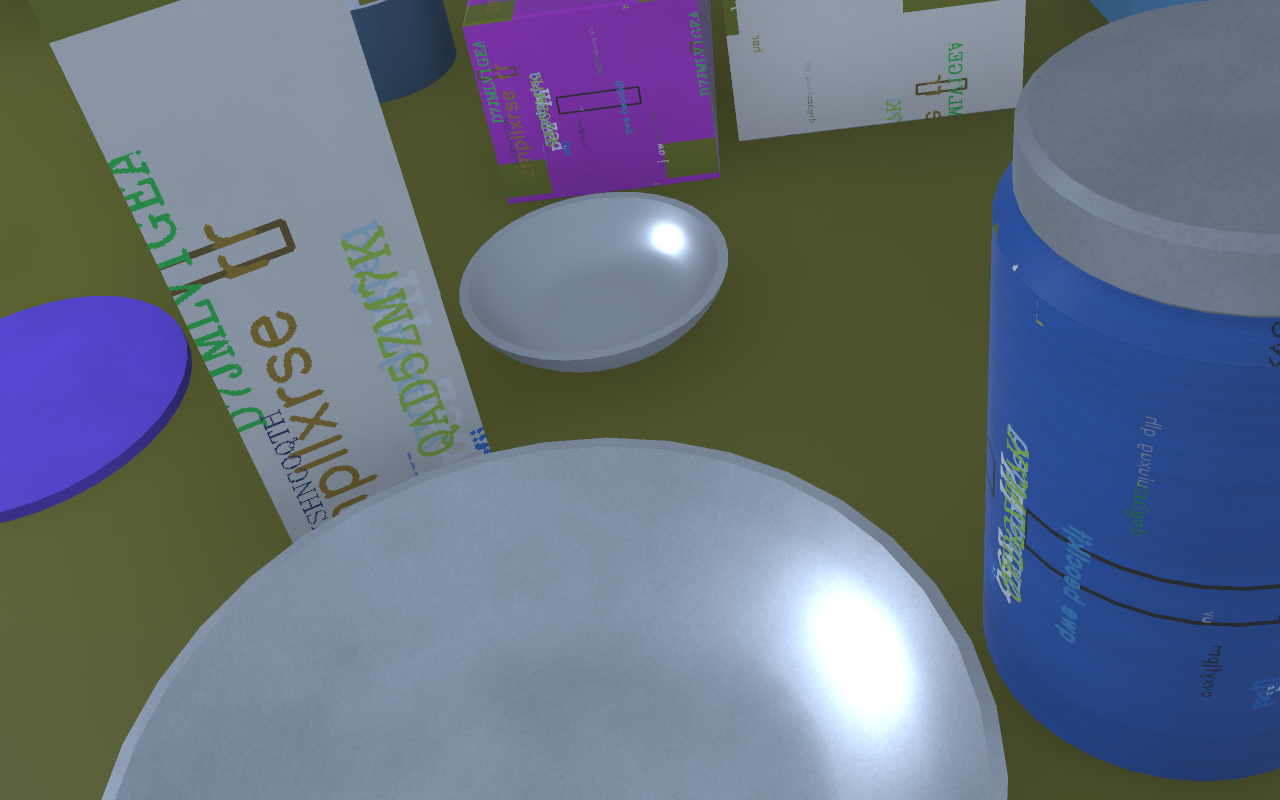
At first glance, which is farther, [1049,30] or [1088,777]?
[1049,30]

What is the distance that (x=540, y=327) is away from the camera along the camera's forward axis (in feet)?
1.354

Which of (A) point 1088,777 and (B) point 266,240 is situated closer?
(A) point 1088,777

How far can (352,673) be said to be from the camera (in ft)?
1.037

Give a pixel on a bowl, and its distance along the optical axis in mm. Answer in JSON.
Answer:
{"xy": [594, 280], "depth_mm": 426}

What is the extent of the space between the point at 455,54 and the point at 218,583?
278mm

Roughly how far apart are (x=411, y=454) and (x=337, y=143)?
9.2cm

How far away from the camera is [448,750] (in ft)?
1.002

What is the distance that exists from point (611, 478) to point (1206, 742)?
0.142 metres

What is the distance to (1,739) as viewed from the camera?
0.333 metres

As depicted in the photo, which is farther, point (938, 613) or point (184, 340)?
point (184, 340)

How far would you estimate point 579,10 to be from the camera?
42.3 cm

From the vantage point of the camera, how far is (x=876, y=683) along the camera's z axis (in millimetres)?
286

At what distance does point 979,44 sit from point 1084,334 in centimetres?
26.7

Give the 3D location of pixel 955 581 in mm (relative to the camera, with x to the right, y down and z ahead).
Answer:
(75, 43, 323)

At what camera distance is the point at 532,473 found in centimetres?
33.2

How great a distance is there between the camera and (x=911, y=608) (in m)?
0.285

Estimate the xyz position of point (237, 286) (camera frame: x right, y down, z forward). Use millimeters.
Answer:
(-91, -26, 307)
